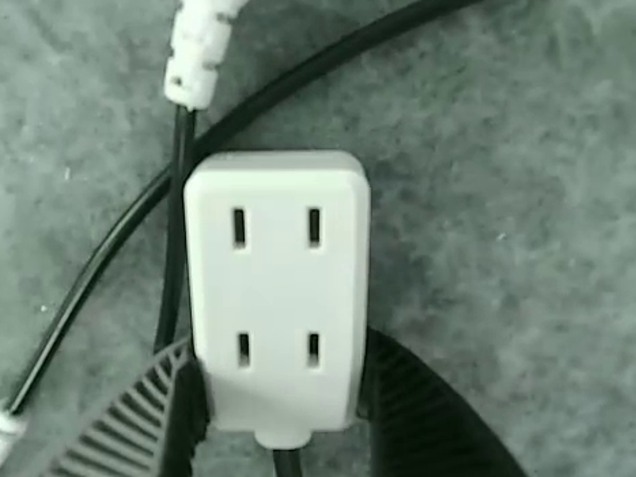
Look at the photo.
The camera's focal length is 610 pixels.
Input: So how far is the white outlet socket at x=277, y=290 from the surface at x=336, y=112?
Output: 3.5 cm
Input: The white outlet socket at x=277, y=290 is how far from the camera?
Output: 9.7 cm
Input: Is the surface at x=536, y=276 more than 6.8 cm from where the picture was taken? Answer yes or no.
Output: yes
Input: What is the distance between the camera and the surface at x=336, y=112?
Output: 11.1 cm
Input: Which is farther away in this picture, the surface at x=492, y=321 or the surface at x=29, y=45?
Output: the surface at x=492, y=321
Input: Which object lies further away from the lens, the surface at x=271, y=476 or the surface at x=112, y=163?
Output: the surface at x=271, y=476
